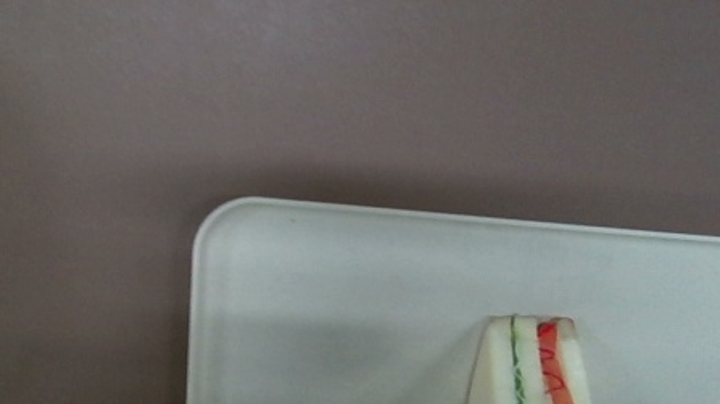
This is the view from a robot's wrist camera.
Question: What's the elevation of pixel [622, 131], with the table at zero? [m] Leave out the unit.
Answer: 0.000

